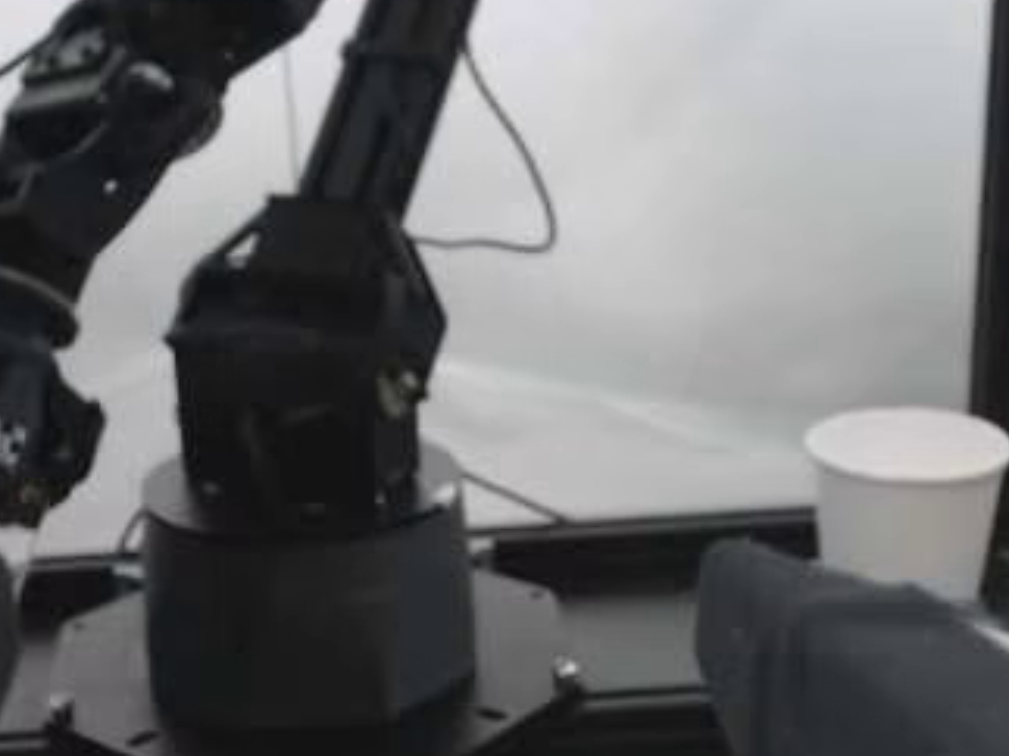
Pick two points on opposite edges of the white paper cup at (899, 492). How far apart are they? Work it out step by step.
Actual size: about 6.7 cm
Opposite edges: (814, 471), (993, 516)
Size in pixels = sqrt((993 - 814)^2 + (516 - 471)^2) = 185 px
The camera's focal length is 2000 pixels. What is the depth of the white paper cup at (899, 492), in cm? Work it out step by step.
Distance = focal length * actual size / size in pixels = 2000 * 6.7 / 185 = 72.4 cm
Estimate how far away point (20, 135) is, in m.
0.558
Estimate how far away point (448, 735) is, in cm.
67.1
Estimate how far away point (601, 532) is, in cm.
84.2
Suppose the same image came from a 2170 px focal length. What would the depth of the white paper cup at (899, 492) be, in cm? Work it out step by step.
Distance = focal length * actual size / size in pixels = 2170 * 6.7 / 185 = 78.6 cm
